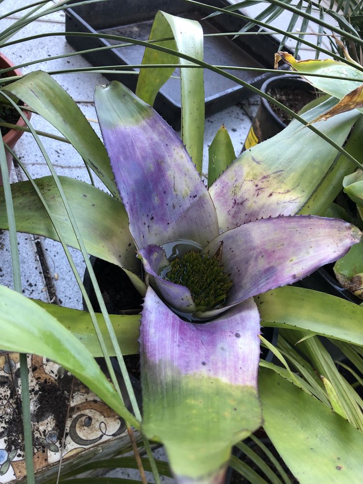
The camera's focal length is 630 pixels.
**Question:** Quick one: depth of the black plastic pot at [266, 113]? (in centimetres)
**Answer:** 103.0 centimeters

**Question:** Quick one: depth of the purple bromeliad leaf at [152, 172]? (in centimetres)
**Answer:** 71.5 centimeters

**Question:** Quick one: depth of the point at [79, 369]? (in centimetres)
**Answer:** 50.3 centimeters

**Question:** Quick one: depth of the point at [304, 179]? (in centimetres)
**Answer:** 74.9 centimeters

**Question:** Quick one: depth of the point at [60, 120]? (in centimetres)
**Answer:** 70.2 centimeters

